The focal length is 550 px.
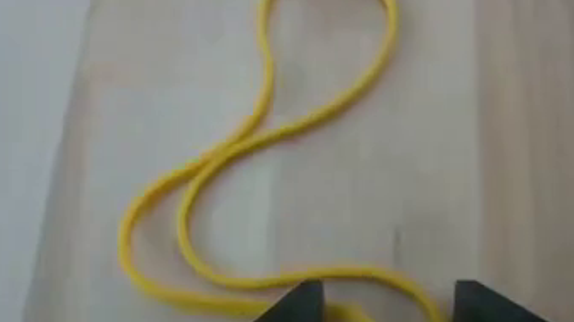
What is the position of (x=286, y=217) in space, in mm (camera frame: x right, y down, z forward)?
(0, 12, 113)

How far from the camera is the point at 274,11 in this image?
13.0 centimetres

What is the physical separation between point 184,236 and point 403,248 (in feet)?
0.146

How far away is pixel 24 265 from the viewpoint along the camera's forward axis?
119 mm

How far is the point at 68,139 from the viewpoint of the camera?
12.6 centimetres

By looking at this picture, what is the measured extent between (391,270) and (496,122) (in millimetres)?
39

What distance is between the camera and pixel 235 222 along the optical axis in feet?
0.374

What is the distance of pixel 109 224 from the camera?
0.117 metres

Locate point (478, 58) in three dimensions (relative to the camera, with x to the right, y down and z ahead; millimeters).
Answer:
(42, -22, 118)

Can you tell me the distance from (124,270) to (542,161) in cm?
8.9

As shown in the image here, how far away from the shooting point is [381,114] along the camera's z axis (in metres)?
0.118

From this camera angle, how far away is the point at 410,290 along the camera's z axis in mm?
104

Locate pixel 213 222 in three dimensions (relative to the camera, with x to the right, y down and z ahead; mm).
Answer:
(-15, 13, 115)

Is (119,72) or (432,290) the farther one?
(119,72)

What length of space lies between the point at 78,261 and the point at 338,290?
0.176 feet

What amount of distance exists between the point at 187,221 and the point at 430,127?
54 millimetres

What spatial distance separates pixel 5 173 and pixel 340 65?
3.08 inches

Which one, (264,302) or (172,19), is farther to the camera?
(172,19)

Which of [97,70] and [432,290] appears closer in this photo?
[432,290]

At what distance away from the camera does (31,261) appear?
11.9 cm

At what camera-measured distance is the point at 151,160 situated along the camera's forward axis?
12.1 centimetres
